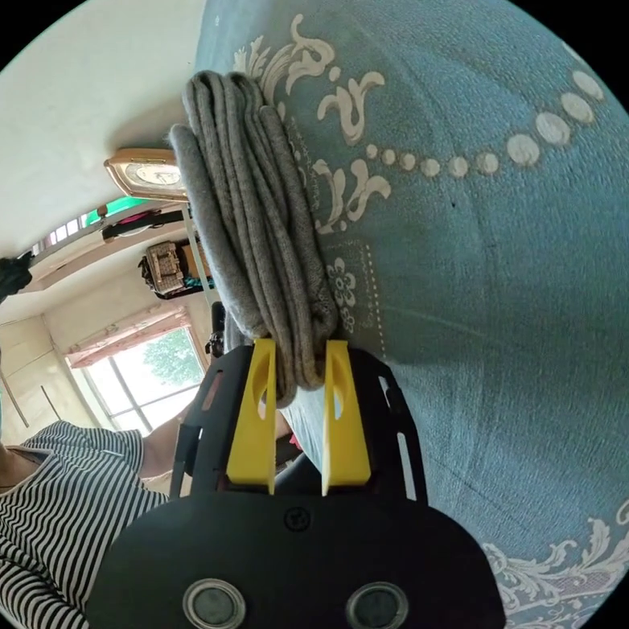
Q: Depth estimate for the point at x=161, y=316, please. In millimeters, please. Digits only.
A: 2824
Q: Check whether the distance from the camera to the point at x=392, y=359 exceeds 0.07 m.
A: yes
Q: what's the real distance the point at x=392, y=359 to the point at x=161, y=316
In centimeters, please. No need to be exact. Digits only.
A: 352
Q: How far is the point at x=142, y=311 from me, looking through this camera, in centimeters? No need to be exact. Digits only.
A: 271
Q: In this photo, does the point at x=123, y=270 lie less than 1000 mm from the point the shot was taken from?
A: no
